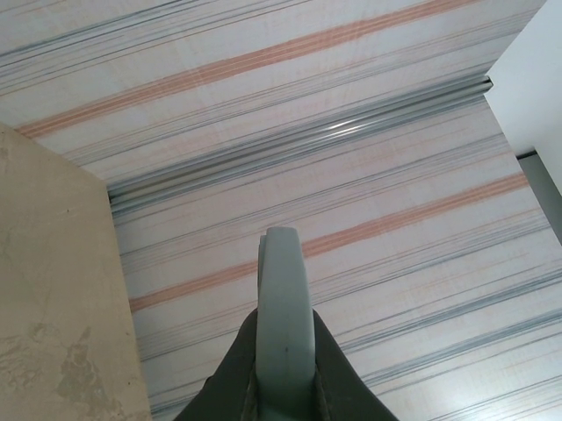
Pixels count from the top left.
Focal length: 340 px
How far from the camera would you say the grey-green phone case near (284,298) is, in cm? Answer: Around 7.9 centimeters.
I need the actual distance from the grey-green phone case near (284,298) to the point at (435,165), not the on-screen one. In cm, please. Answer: Around 83.6 centimeters.
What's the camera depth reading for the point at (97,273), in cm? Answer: Around 61.7 centimeters.
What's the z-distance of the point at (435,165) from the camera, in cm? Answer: Around 81.5 centimeters.
